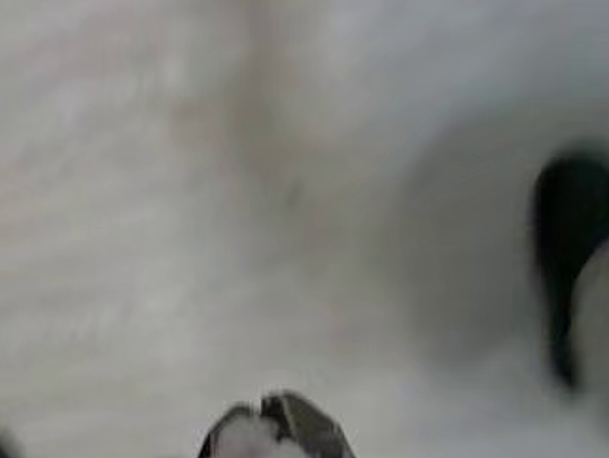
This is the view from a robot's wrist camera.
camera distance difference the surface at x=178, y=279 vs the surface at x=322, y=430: 23.5 inches.
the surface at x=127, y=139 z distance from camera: 27.6 inches.
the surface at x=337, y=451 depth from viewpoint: 3.3 inches.
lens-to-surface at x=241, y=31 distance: 26.3 inches.
